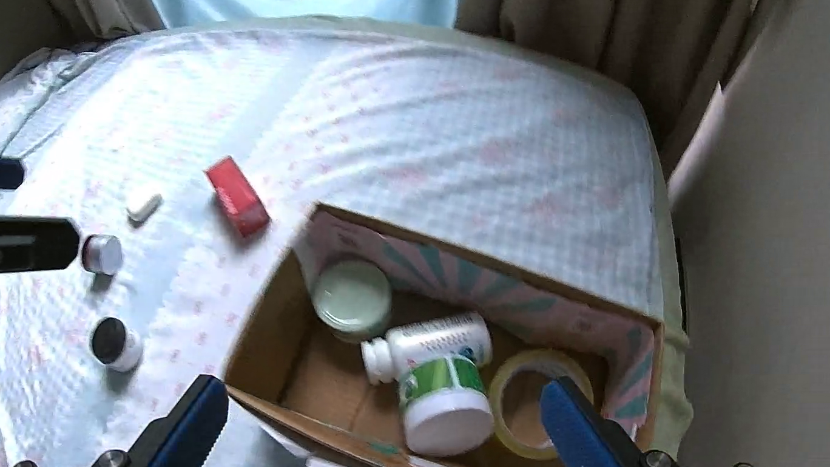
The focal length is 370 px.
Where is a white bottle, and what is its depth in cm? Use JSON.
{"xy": [430, 342], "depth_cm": 30.1}
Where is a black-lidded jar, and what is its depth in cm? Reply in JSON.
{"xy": [114, 342], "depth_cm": 32.3}
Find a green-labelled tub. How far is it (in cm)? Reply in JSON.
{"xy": [445, 400], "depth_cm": 25.0}
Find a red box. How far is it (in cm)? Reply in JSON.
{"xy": [237, 203], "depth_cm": 39.1}
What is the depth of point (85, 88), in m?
0.653
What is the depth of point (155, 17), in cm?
86.6
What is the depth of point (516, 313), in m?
0.310
